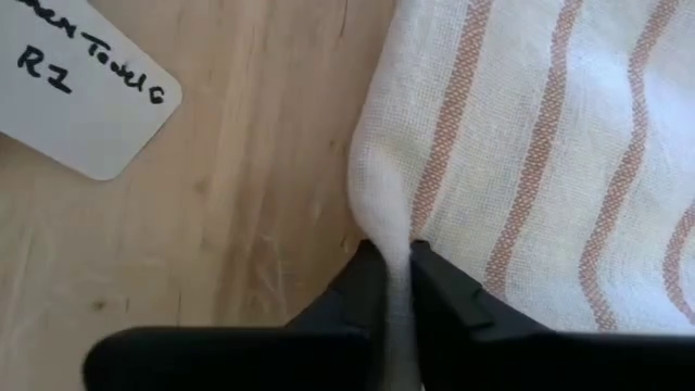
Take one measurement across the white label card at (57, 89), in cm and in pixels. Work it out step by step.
True size ~ 3.5 cm
Edges: (15, 138), (113, 26)
Size in the image = sqrt((113 - 15)**2 + (138 - 26)**2) = 149 px
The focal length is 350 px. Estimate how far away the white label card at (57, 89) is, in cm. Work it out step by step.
Depth = focal length * true size / size in the image = 350 * 3.5 / 149 = 8.2 cm
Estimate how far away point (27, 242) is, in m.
0.083
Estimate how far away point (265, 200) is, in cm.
9.5
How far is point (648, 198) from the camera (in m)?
0.118
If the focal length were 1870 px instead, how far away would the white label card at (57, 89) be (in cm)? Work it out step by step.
Depth = focal length * true size / size in the image = 1870 * 3.5 / 149 = 43.9 cm
